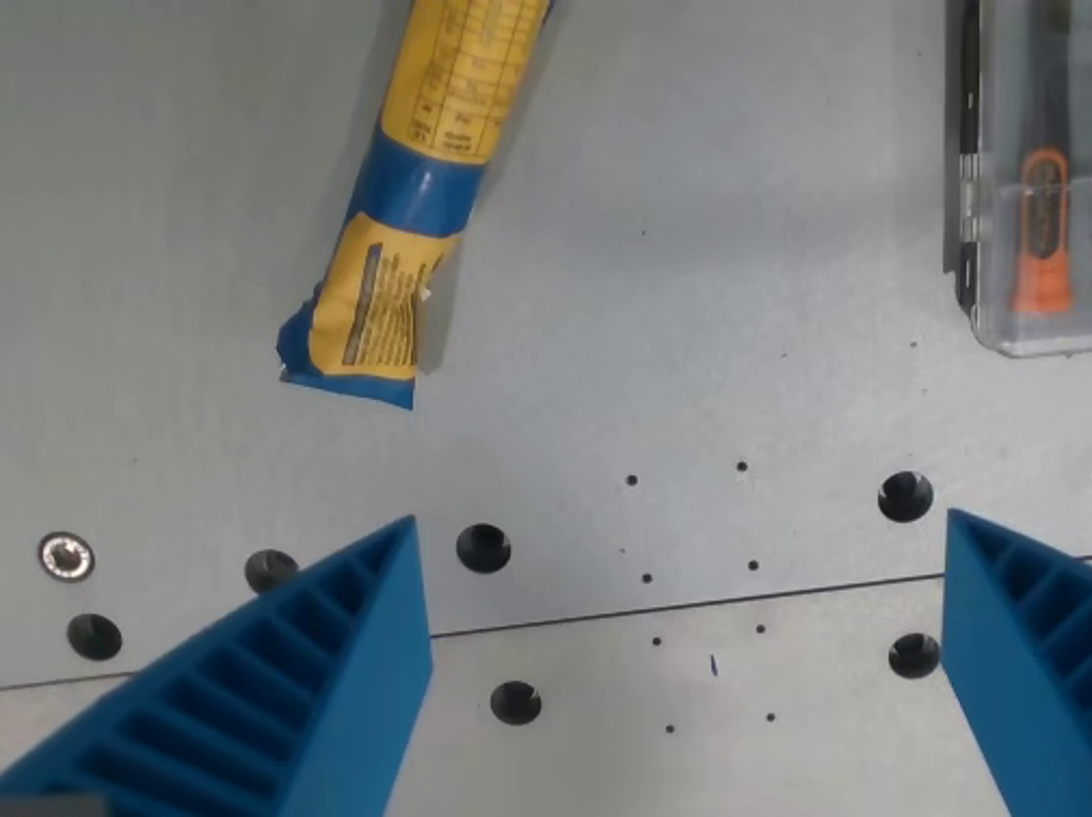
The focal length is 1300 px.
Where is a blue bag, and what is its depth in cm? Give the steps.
Location: (416, 193)
Endpoints: (358, 170), (473, 210)
Apparent size = sqrt((473 - 358)**2 + (210 - 170)**2) = 122 px
True size ~ 3.2 cm
Depth = focal length * true size / apparent size = 1300 * 3.2 / 122 = 34.1 cm
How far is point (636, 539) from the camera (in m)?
0.440
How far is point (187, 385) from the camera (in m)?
0.412
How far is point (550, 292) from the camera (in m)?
0.402
